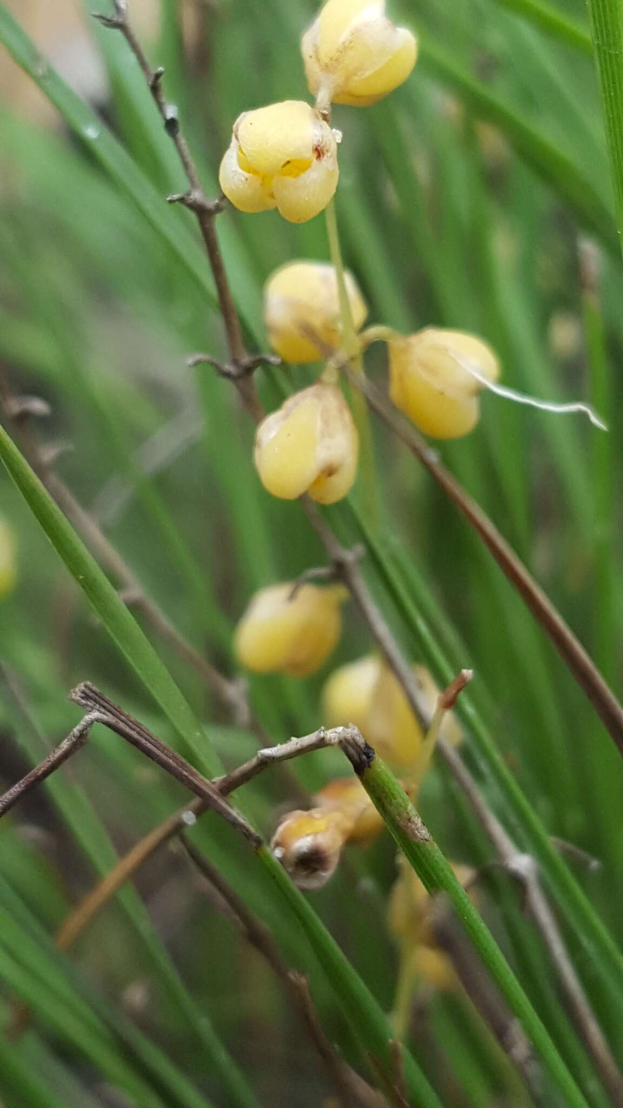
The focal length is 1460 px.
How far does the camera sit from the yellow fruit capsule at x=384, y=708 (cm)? 4.9
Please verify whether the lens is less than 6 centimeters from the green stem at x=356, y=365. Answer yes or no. yes
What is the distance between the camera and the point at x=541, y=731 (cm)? 5.7
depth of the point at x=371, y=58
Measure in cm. 4.0
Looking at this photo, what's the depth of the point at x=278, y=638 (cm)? 4.9
